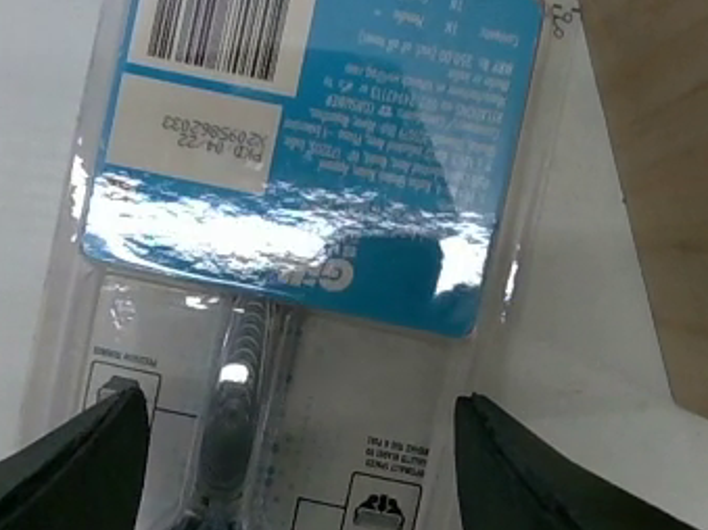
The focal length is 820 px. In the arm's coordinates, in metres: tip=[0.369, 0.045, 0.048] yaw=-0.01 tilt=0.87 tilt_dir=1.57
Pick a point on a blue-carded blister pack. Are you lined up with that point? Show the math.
Blue-carded blister pack: pixel (305, 159)
Spot straight below the gripper: (313, 380)
Error right in the image ≈ 0.000 m
Error up in the image ≈ 0.046 m
Image right, in the arm's axes = (cos(yaw), sin(yaw)) = (cos(-0.01), sin(-0.01)) = (1.000, -0.010)
Image up, in the arm's axes = (-sin(yaw), cos(yaw)) = (0.010, 1.000)
Move = error right × image right + error up × image up = 0.000 × (1.000, -0.010) + 0.046 × (0.010, 1.000) = (0.000, 0.046) m
Target = tip + move = (0.369, 0.045) + (0.000, 0.046) = (0.369, 0.091) m
Distance to move = √(0.000² + 0.046²) = 0.046 m
Lined up (within 0.02 m)? 0.046 ≥ 0.02, so no
